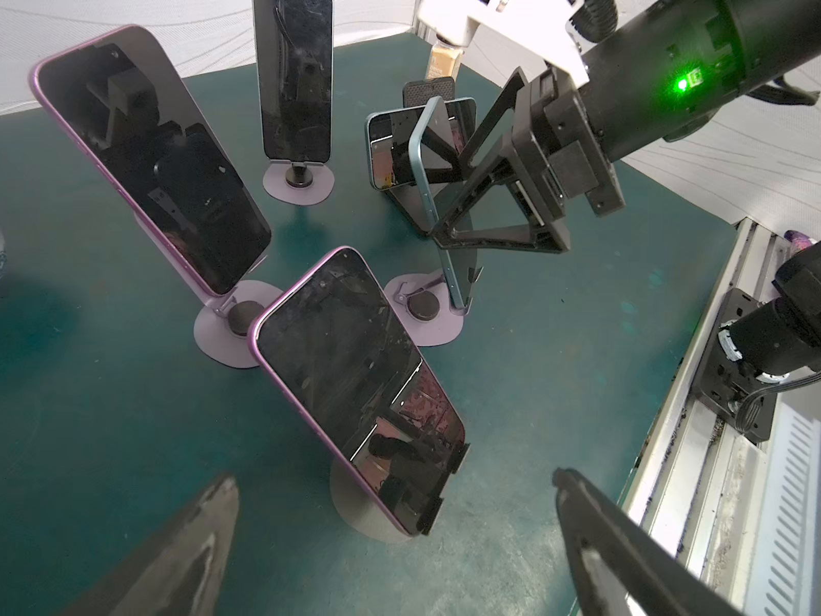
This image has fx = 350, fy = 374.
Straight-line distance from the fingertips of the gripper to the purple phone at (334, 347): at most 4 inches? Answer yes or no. Yes
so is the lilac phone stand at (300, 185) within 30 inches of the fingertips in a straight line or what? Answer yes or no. Yes
